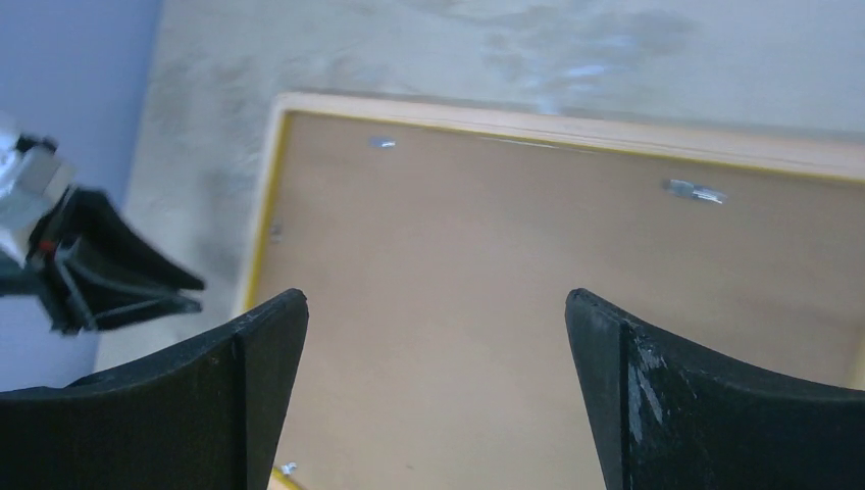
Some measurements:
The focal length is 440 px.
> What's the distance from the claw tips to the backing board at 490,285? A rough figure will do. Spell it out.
fifteen centimetres
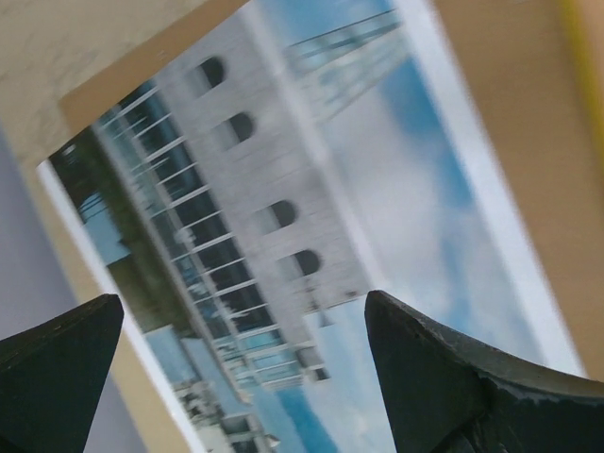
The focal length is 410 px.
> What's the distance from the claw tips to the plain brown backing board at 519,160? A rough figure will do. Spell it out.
sixteen centimetres
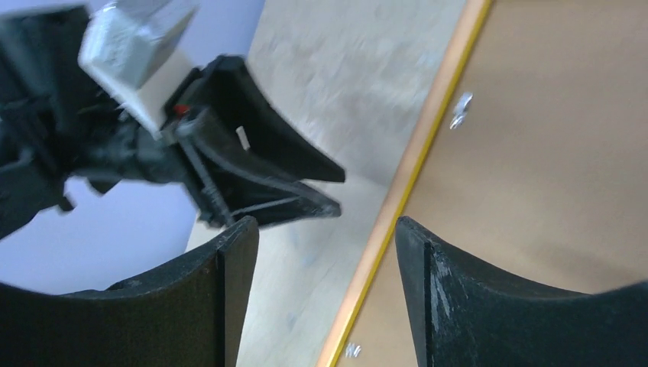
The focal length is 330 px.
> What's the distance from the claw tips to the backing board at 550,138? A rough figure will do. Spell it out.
fifteen centimetres
